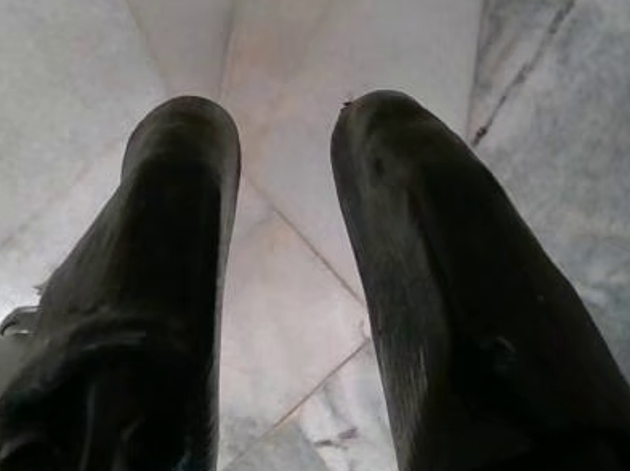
1. From the camera, how far is point (186, 12)? (Unit: mm) Answer in a sentence.
The depth of point (186, 12) is 610 mm.
2. What depth does the camera see point (303, 434) at? (Unit: mm) Answer in a sentence.
Relative to the camera, point (303, 434) sits at a depth of 706 mm.
3. i need the depth for point (295, 266)
(Unit: mm) Answer in a sentence.
In this image, the depth of point (295, 266) is roughly 676 mm.
